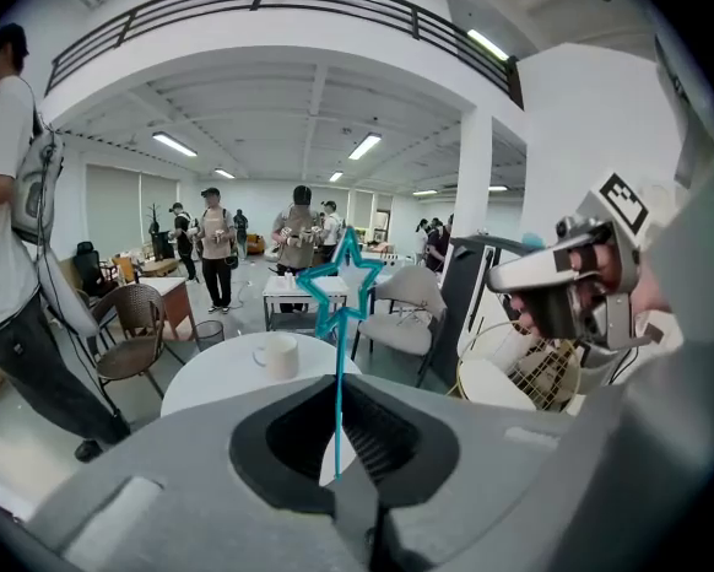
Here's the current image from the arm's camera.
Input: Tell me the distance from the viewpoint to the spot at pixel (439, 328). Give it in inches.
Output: 38.9 in
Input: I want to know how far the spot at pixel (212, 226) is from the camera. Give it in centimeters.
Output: 181.8 cm
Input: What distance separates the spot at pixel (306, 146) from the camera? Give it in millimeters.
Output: 2873 mm
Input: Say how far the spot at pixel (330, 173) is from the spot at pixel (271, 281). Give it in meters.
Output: 4.479 m
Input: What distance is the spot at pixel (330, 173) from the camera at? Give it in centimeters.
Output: 470.6 cm
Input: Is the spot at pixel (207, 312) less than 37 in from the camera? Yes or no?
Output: no
